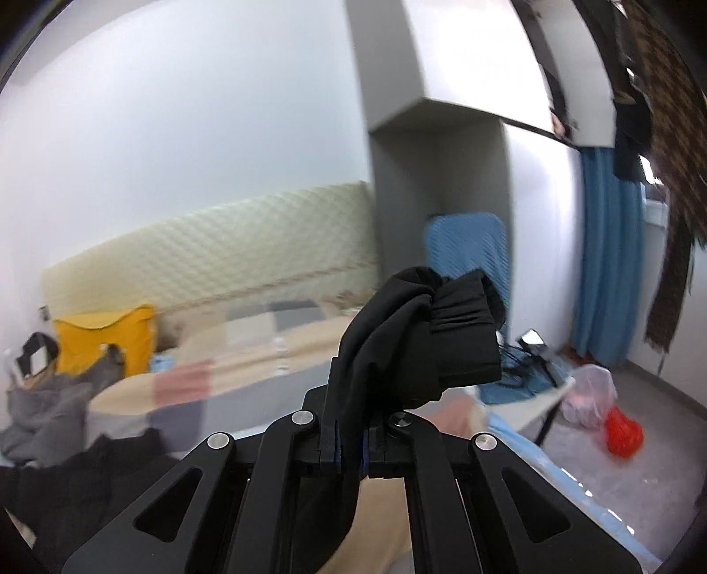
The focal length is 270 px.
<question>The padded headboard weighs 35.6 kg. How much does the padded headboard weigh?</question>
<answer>The padded headboard weighs 35.6 kg.</answer>
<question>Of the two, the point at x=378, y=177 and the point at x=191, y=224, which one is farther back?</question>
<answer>The point at x=378, y=177</answer>
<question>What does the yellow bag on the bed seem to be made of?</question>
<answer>It seems to be made of fabric.</answer>
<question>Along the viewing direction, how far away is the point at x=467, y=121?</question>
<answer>0.813 metres</answer>
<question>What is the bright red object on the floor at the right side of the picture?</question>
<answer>A red plastic bag</answer>
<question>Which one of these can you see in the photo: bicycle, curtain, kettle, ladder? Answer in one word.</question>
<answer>Curtain</answer>
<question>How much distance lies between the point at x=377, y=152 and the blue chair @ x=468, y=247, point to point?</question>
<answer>0.575 metres</answer>
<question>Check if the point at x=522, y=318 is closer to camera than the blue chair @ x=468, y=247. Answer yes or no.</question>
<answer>No</answer>
